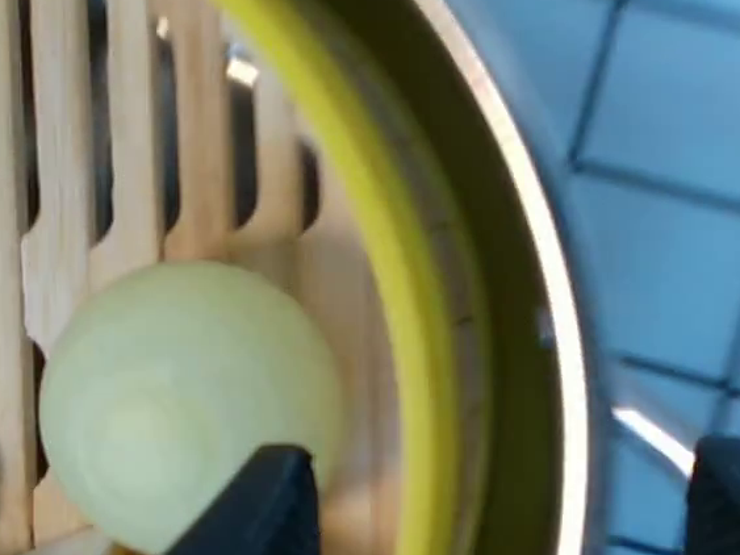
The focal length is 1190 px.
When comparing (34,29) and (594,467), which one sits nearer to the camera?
(594,467)

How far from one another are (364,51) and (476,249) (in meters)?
0.04

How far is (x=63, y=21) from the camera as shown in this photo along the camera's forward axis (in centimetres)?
23.6

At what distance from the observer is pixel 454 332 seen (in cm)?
19.5

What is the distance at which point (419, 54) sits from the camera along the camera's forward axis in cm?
19.5

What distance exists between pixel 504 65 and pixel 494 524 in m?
0.08

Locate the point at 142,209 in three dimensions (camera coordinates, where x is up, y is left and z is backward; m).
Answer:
(0.013, 0.044, -0.236)

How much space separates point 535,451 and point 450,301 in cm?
3.2

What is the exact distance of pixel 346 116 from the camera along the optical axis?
180 mm

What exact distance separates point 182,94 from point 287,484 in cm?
14.0

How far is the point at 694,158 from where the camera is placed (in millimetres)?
261

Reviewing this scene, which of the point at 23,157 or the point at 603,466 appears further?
the point at 23,157

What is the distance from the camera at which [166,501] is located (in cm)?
21.0

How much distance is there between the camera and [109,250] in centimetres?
23.7

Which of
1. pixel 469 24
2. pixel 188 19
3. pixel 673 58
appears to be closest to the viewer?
pixel 469 24

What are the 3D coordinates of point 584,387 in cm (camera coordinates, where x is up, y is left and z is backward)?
(-1.8, -3.6, -19.7)

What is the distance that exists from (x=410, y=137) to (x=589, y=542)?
0.244ft

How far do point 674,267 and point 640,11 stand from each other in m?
0.06

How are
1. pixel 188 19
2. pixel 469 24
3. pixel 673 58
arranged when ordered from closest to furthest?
1. pixel 469 24
2. pixel 188 19
3. pixel 673 58

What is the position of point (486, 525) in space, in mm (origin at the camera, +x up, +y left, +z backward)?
(-44, -21, -211)

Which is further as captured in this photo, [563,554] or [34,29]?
[34,29]

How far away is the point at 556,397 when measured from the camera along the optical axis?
0.20m

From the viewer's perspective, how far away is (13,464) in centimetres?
24.5
